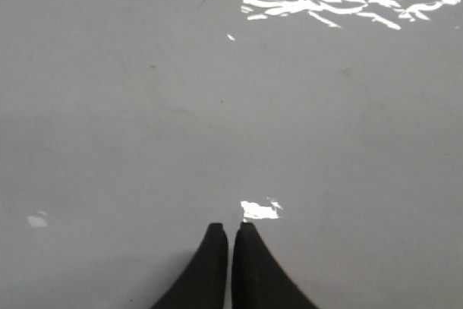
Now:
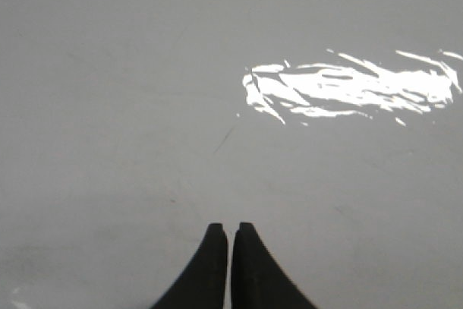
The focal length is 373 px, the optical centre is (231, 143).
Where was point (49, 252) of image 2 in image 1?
[11, 124]
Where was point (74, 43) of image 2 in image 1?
out of view
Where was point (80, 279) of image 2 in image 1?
[50, 153]
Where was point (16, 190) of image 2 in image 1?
out of view
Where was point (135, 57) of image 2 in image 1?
out of view
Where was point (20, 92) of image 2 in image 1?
out of view
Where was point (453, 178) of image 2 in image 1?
out of view
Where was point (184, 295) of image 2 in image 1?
on the gripper
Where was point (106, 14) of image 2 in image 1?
out of view
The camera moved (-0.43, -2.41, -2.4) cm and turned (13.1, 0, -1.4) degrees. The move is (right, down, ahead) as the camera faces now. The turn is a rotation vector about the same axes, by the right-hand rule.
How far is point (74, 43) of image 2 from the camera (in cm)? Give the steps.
Same point in image 1: out of view, so can't triangulate
Estimated depth ≈ 19.6 cm
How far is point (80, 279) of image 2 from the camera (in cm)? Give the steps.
Same point in image 1: (50, 153)
Lens distortion: small
Without the rotation = (50, 153) rotated by (-13.1, 0, 1.4) degrees = (43, 236)
Parallax in y = 236 - 279 = -43 px
Pixels from centre = 236 - 143 = 93 px
Depth = (focal length · move down - pixels from centre · move ahead) / parallax = (373 · (-2.41) - 93 · (-2.4)) / (-43) = (-898.93 - (-223.2)) / (-43) = -675.73 / (-43) = 15.7 cm
